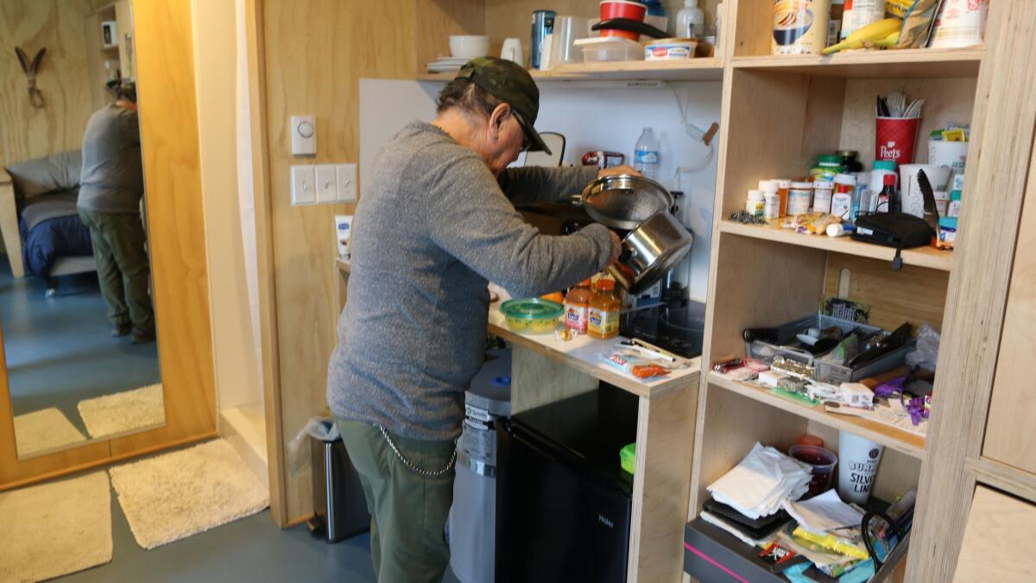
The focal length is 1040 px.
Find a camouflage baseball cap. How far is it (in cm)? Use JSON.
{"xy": [508, 91], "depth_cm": 223.4}
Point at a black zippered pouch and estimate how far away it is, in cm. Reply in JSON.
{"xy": [894, 232], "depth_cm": 198.8}
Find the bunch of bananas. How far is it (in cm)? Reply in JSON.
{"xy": [870, 36], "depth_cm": 201.2}
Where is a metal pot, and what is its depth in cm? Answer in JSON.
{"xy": [625, 200], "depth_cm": 249.9}
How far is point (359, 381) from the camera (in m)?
2.356
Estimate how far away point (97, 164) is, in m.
3.472
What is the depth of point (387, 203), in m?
2.196
